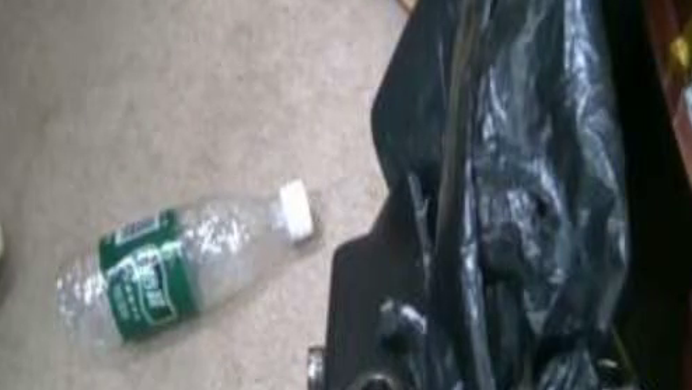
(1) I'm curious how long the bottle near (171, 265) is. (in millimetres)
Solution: 178
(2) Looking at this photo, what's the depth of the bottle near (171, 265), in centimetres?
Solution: 45.8
